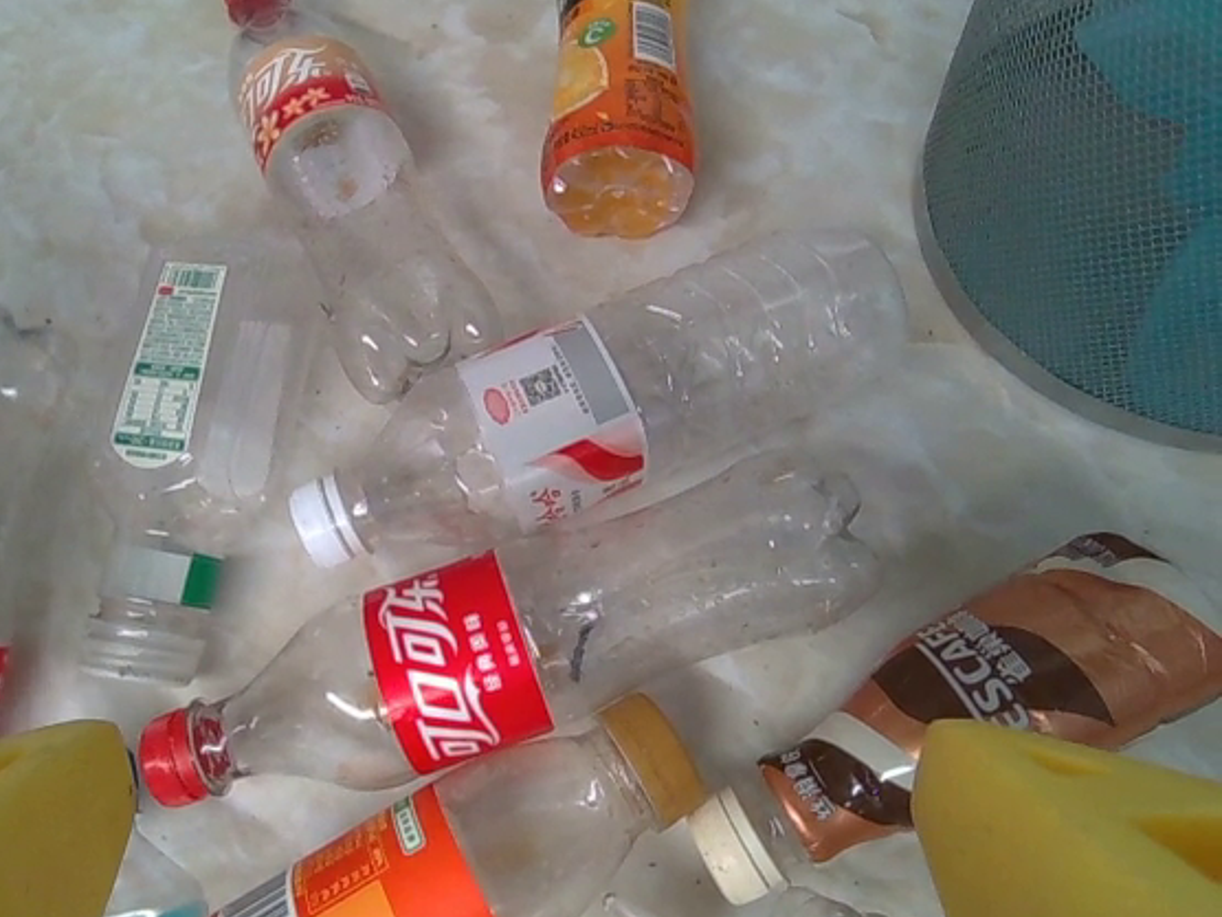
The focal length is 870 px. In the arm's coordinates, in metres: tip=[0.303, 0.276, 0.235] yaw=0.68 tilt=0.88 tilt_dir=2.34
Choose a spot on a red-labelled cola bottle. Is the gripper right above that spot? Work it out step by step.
Red-labelled cola bottle: pixel (456, 667)
Spot straight below the gripper: (584, 804)
Gap right in the picture ≈ -0.037 m
Gap up in the picture ≈ 0.037 m
Picture right, in the arm's axes = (cos(yaw), sin(yaw)) = (cos(0.68), sin(0.68)) = (0.778, 0.629)
Picture up, in the arm's axes = (-sin(yaw), cos(yaw)) = (-0.629, 0.778)
Move = gap right × picture right + gap up × picture up = -0.037 × (0.778, 0.629) + 0.037 × (-0.629, 0.778) = (-0.052, 0.006) m
Target = tip + move = (0.303, 0.276) + (-0.052, 0.006) = (0.251, 0.282) m
Length of the move = √((-0.052)² + 0.006²) = 0.052 m
Lined up (within 0.02 m)? 0.052 ≥ 0.02, so no
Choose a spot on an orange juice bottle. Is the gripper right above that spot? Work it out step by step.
Orange juice bottle: pixel (623, 86)
Spot straight below the gripper: (584, 804)
Gap right in the picture ≈ 0.025 m
Gap up in the picture ≈ 0.259 m
Picture right, in the arm's axes = (cos(yaw), sin(yaw)) = (cos(0.68), sin(0.68)) = (0.778, 0.629)
Picture up, in the arm's axes = (-sin(yaw), cos(yaw)) = (-0.629, 0.778)
Move = gap right × picture right + gap up × picture up = 0.025 × (0.778, 0.629) + 0.259 × (-0.629, 0.778) = (-0.143, 0.217) m
Target = tip + move = (0.303, 0.276) + (-0.143, 0.217) = (0.160, 0.493) m
Length of the move = √((-0.143)² + 0.217²) = 0.260 m
Lined up (within 0.02 m)? 0.260 ≥ 0.02, so no
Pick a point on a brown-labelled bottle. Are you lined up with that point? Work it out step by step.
Brown-labelled bottle: pixel (981, 691)
Spot straight below the gripper: (584, 804)
Gap right in the picture ≈ 0.116 m
Gap up in the picture ≈ 0.029 m
Picture right, in the arm's axes = (cos(yaw), sin(yaw)) = (cos(0.68), sin(0.68)) = (0.778, 0.629)
Picture up, in the arm's axes = (-sin(yaw), cos(yaw)) = (-0.629, 0.778)
Move = gap right × picture right + gap up × picture up = 0.116 × (0.778, 0.629) + 0.029 × (-0.629, 0.778) = (0.072, 0.096) m
Target = tip + move = (0.303, 0.276) + (0.072, 0.096) = (0.375, 0.372) m
Length of the move = √(0.072² + 0.096²) = 0.120 m
Lined up (within 0.02 m)? 0.120 ≥ 0.02, so no
